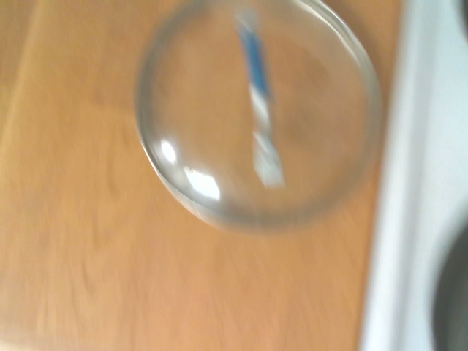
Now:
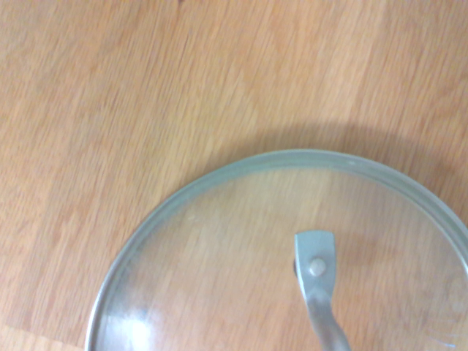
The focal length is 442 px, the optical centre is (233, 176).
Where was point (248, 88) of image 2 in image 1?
out of view
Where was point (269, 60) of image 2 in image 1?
out of view
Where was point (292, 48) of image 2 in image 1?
out of view
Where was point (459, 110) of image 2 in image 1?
out of view
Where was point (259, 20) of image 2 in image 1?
out of view
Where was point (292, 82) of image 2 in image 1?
out of view
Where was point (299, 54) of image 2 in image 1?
out of view
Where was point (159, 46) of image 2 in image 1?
out of view
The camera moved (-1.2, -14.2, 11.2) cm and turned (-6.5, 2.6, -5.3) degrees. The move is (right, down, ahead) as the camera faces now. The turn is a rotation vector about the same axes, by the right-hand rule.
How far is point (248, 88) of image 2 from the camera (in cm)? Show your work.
Match in image 1: out of view, so can't triangulate
Estimated depth: about 18.5 cm
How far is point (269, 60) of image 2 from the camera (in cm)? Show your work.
Match in image 1: out of view, so can't triangulate
Estimated depth: about 18.5 cm
